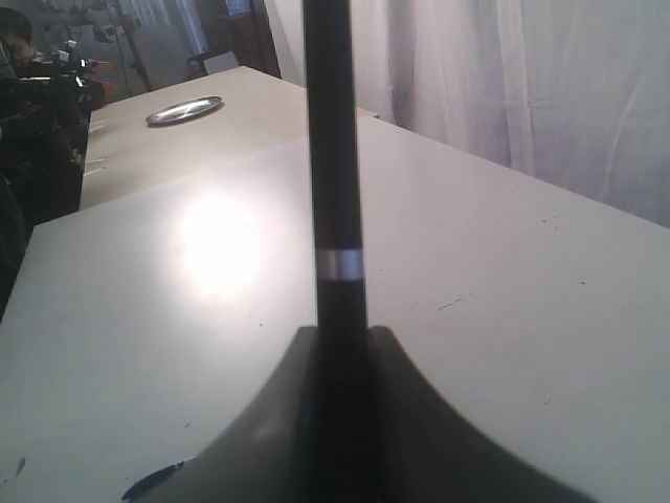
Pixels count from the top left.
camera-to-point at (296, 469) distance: 7.3 cm
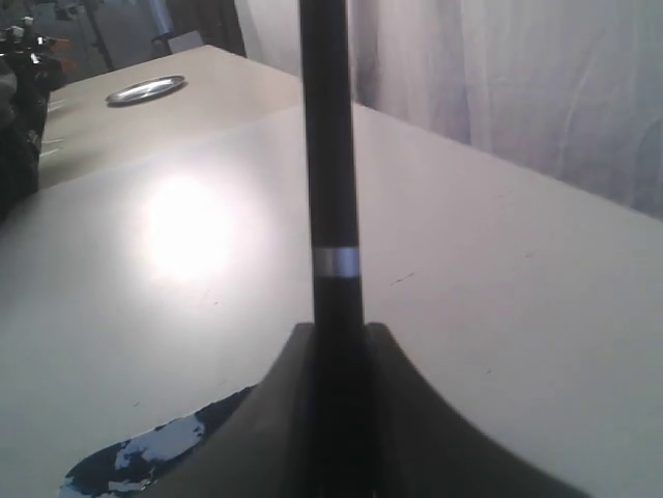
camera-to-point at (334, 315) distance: 10.2 cm
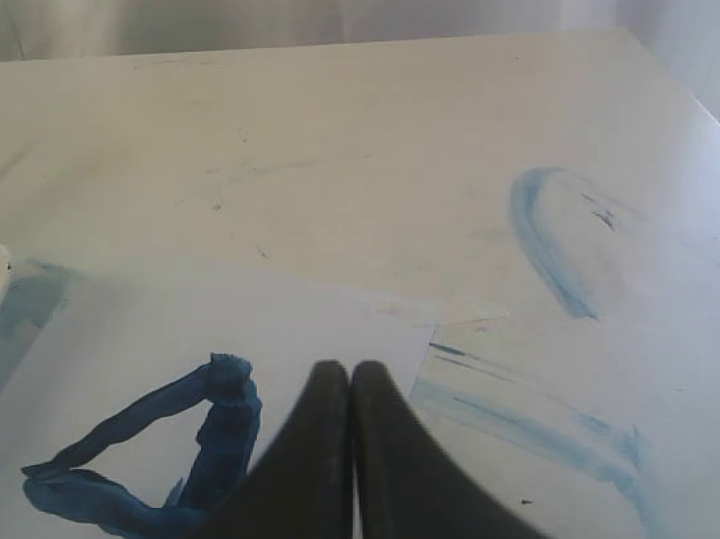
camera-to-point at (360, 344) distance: 34.2 cm
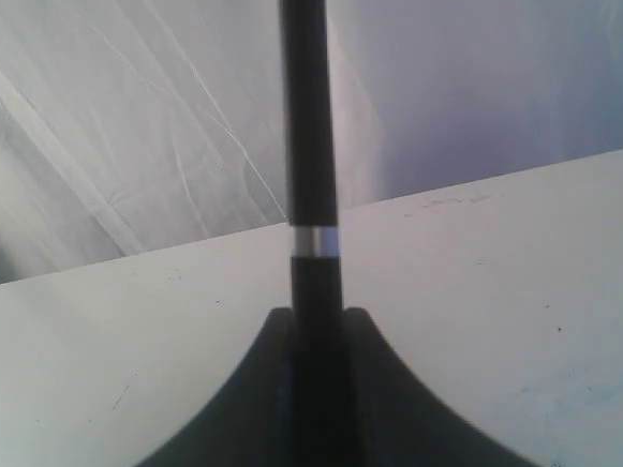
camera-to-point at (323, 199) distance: 10.3 cm
